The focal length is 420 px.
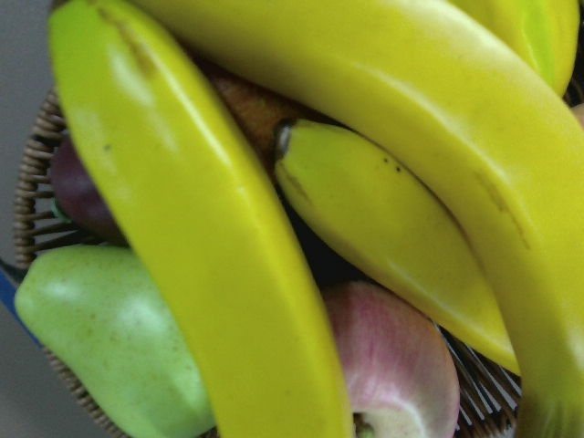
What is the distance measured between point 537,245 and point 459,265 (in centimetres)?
3.9

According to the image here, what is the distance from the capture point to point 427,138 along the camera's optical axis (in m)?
0.102

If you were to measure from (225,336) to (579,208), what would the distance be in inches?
3.40

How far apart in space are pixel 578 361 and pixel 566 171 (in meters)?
0.045

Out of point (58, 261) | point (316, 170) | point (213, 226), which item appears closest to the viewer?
point (213, 226)

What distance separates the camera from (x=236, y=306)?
0.097 m

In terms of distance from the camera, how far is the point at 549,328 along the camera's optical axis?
0.102m

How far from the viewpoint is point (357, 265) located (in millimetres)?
136

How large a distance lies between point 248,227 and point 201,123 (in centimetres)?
2.5

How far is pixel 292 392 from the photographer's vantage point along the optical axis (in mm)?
102

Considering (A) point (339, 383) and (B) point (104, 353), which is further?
(B) point (104, 353)

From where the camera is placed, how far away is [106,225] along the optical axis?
0.143m

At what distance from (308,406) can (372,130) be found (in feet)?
0.238

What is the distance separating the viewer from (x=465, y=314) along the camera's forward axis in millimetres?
144

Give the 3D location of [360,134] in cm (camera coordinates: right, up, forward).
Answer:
(2.0, 2.4, 12.0)

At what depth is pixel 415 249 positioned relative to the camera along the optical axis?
13.2cm

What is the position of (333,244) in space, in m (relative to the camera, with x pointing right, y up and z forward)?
(0.013, -0.008, 0.131)

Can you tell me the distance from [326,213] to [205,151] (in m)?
0.045

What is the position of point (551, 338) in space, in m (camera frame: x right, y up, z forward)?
(0.063, -0.029, 0.102)

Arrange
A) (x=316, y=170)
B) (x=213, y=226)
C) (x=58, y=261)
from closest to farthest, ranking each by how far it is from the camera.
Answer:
(x=213, y=226)
(x=316, y=170)
(x=58, y=261)

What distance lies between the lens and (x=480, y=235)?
112 millimetres

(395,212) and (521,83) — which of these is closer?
(521,83)

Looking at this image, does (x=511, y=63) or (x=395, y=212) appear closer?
(x=511, y=63)
